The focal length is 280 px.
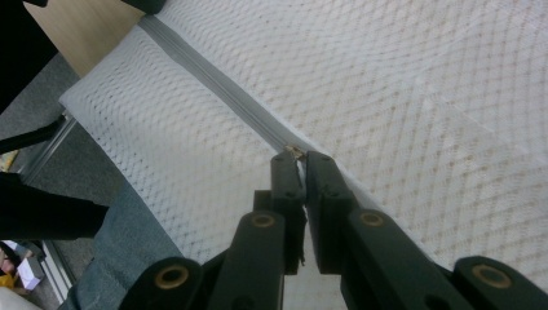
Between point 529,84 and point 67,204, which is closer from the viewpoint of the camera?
point 529,84

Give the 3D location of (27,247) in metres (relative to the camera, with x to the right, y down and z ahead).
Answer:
(-0.937, 0.353, 1.064)

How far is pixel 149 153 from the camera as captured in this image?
191 millimetres

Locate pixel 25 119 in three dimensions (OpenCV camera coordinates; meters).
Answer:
(-1.053, -0.150, 1.183)

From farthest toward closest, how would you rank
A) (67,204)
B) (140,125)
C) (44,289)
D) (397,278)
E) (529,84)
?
(44,289), (67,204), (140,125), (529,84), (397,278)

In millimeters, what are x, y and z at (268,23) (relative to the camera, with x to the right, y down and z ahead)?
(-4, -89, 191)

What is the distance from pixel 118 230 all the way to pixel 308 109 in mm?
199

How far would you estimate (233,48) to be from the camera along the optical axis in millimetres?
195

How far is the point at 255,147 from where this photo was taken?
171mm

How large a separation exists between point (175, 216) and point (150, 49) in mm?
128

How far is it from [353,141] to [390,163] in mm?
23

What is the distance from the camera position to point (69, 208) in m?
0.35

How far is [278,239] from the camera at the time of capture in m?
0.06

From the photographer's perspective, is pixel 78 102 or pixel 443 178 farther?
pixel 78 102

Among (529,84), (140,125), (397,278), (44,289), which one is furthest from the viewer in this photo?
(44,289)

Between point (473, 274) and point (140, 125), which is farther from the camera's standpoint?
point (140, 125)

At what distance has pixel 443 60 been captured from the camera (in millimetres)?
155

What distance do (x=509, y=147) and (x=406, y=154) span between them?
1.83 inches

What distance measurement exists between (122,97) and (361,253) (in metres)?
0.20

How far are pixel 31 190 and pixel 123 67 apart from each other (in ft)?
0.72

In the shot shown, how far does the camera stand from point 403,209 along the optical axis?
145 mm

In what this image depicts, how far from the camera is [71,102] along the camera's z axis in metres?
0.21

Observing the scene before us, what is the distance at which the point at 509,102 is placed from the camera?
0.459 feet
